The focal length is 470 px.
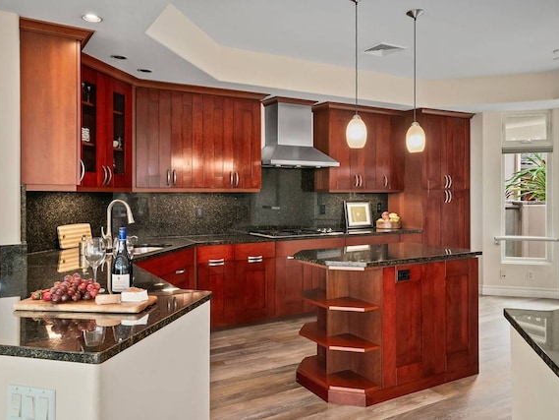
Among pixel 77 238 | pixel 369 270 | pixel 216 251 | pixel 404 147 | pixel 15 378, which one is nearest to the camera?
pixel 15 378

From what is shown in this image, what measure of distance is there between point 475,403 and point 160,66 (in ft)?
11.2

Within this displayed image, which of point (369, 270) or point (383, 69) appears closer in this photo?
point (369, 270)

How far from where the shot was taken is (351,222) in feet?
19.5

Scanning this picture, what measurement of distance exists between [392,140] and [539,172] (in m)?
2.01

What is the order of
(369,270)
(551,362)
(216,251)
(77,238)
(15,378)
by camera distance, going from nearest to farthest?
(551,362), (15,378), (369,270), (77,238), (216,251)

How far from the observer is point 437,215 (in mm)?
6034

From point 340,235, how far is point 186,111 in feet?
6.92

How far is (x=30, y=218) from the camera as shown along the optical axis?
3351 millimetres

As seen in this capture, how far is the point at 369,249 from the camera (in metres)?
3.52

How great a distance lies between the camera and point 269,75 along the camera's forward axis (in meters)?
4.65

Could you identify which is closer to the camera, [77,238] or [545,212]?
[77,238]

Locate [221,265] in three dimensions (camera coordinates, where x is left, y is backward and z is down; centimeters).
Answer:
(56, -447, 53)

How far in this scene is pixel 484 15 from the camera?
363cm

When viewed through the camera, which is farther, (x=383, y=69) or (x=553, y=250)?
(x=553, y=250)

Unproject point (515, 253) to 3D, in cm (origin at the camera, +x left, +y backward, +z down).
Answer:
(-317, -634, 58)

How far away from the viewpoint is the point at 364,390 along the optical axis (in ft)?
9.71

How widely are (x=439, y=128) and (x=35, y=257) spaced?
16.1 ft

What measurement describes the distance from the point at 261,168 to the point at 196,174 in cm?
95

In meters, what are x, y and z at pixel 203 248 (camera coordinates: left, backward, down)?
(0.71, -4.36, 0.36)

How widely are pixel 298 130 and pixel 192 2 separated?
90.5 inches

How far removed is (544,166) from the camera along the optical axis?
244 inches

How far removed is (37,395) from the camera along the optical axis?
4.27ft
